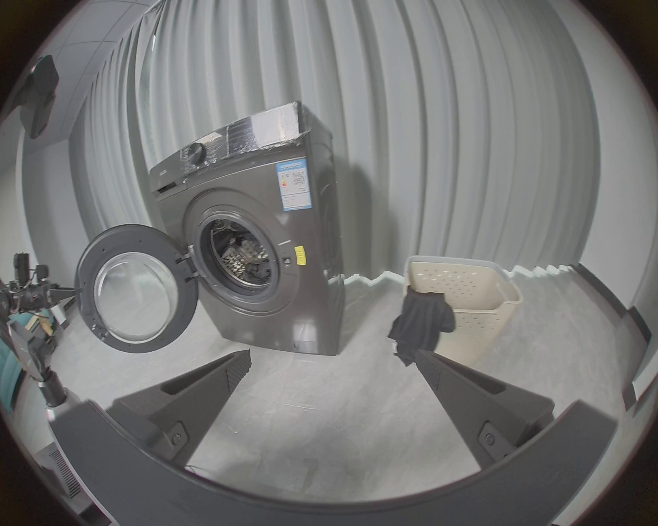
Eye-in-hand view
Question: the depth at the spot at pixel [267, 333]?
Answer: The spot at pixel [267, 333] sits about 26.2 inches away.

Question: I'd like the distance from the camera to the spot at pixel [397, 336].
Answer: The depth is 20.3 inches.

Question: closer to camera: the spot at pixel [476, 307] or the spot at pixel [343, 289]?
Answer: The nearer one is the spot at pixel [476, 307].

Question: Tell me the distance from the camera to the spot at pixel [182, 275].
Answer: About 20.1 inches.

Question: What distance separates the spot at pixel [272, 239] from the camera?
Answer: 18.2 inches.

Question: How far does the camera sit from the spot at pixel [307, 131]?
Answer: Looks like 12.5 inches.

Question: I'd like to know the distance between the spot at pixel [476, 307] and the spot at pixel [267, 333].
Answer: I'd say 34.8 inches.

